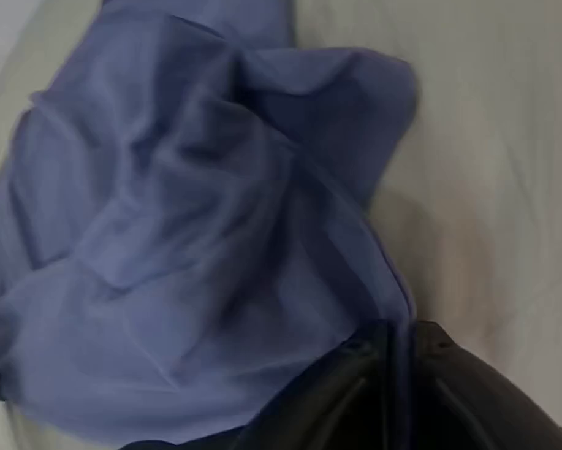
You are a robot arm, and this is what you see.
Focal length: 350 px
The point at <260, 295> is how far from the point at <462, 92>? Use centimeters. Just the number. -> 11
The point at <492, 218> is how far from the point at <554, 157>? Use centimeters. Just the number. -> 3
The point at <350, 154> is how far from the point at <261, 187>? Use centimeters. Just the number. -> 4
am i right that the point at <492, 218> is further from camera than the point at <260, 295> -> No
What's the range from the camera to the point at <350, 154>? Use centimeters. Just the number. -> 13
I want the one farther from the camera, the point at <261, 187> or the point at <554, 157>. -> point at <261, 187>
Along the viewing direction, how far away is the point at <462, 92>? Use centimeters. Just the number. -> 11
